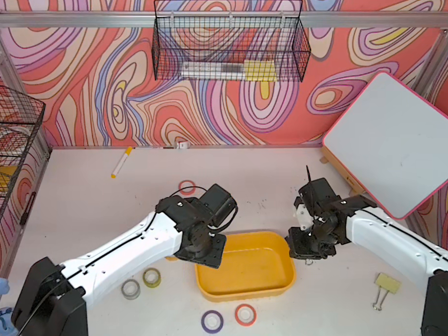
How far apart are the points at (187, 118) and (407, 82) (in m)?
0.680
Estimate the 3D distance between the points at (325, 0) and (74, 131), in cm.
85.4
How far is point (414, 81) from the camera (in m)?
1.068
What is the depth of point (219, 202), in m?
0.647
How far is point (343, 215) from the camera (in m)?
0.628
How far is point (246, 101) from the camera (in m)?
1.139
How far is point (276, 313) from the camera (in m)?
0.874
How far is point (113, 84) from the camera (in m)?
1.080
